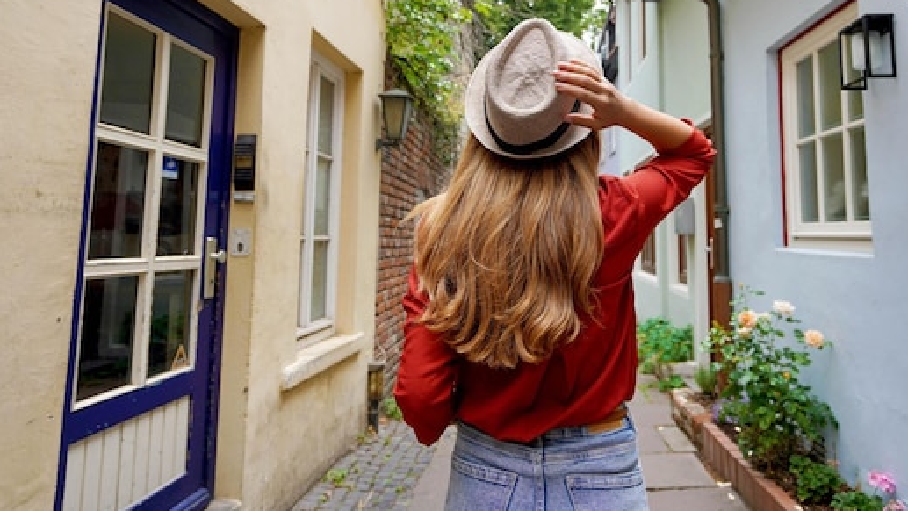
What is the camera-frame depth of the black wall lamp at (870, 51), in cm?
254.9
